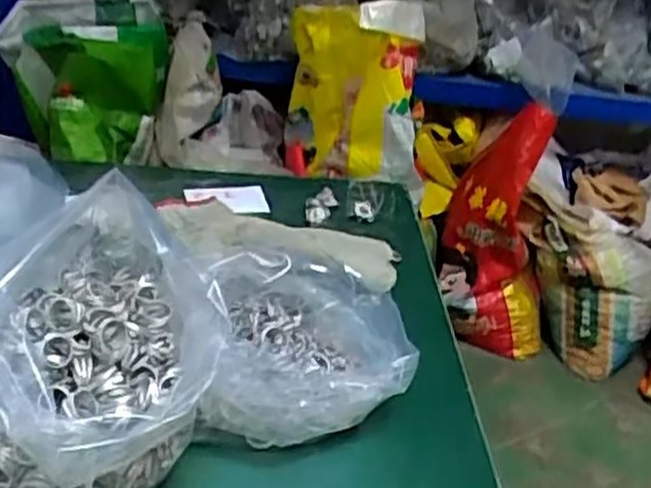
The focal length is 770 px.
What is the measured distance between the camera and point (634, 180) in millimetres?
2009

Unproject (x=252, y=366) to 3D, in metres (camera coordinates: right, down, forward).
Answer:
(-0.045, 0.075, 0.472)

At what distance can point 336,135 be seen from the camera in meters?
1.736

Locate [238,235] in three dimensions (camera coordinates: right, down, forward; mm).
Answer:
(-69, -7, 614)

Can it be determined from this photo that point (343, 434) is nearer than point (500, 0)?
Yes

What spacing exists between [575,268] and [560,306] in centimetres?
11.9

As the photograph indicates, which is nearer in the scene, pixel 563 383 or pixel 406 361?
pixel 406 361

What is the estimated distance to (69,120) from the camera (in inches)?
65.07

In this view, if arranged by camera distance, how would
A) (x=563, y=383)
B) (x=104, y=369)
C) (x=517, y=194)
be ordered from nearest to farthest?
(x=104, y=369) → (x=517, y=194) → (x=563, y=383)

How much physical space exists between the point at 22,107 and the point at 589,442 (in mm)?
1415

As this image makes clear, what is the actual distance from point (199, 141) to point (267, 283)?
118.6cm

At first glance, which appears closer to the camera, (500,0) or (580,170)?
(500,0)

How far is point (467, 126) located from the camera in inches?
73.21

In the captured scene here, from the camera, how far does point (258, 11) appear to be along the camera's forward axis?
72.12 inches

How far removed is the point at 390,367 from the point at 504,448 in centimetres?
122.5

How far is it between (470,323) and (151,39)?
0.973 m

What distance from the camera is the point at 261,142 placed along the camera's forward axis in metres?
1.822

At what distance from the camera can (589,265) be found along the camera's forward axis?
5.848ft

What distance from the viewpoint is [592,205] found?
1822 mm

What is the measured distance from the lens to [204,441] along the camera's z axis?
0.469m

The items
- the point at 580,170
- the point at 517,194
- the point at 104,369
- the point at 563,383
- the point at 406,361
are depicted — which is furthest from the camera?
the point at 580,170

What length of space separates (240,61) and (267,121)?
0.568 feet

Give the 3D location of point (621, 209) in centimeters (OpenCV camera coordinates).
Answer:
(71.8, -8.4, 186.7)
